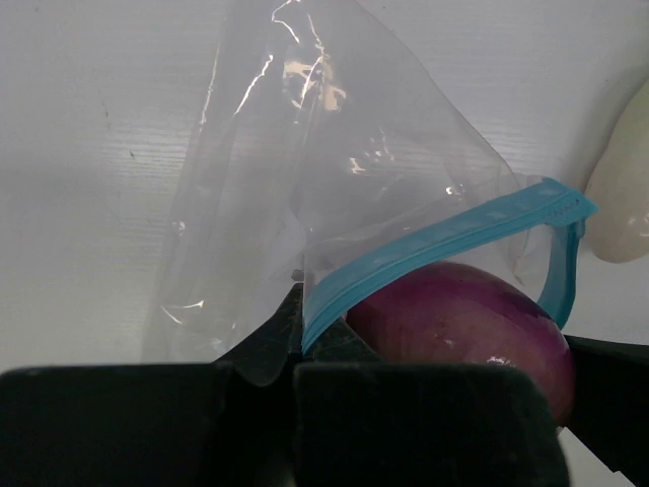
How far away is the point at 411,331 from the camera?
0.375ft

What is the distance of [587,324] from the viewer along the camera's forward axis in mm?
285

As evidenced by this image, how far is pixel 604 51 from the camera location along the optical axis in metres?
0.253

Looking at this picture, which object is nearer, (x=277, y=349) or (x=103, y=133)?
(x=277, y=349)

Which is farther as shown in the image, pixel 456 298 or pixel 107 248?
pixel 107 248

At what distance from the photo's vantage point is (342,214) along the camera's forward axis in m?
0.260

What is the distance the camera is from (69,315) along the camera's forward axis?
0.892 ft

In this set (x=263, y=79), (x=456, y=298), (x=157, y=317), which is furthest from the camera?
(x=157, y=317)

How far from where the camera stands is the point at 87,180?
25.6 centimetres

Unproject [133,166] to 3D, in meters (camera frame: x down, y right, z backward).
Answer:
(-0.053, -0.126, -0.255)

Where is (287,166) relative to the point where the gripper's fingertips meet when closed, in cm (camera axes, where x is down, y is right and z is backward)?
(-6.9, -2.0, -10.4)

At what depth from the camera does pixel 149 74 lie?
24.6 centimetres

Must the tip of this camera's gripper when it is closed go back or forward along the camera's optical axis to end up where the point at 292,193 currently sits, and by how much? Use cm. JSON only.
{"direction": "forward", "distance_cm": 10.6}

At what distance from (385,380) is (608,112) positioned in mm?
307

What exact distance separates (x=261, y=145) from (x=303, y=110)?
3.5 centimetres

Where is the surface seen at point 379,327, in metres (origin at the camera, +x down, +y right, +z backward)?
(0.024, 0.016, -0.121)

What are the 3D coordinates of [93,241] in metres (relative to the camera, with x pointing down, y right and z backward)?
(-0.005, -0.156, -0.263)

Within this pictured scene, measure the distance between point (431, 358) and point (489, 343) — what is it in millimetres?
17

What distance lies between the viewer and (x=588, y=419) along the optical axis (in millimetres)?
136

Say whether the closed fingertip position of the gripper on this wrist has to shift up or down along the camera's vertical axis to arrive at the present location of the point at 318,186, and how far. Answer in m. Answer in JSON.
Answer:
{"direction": "up", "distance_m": 0.057}

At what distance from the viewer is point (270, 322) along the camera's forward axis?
104mm

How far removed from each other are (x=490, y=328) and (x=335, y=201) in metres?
0.161

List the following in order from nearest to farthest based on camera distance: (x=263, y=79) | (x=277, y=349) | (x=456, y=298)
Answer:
(x=277, y=349)
(x=456, y=298)
(x=263, y=79)

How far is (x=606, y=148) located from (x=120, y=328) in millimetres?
345

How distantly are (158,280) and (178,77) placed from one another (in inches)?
5.22

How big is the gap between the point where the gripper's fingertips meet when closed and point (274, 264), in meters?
0.119
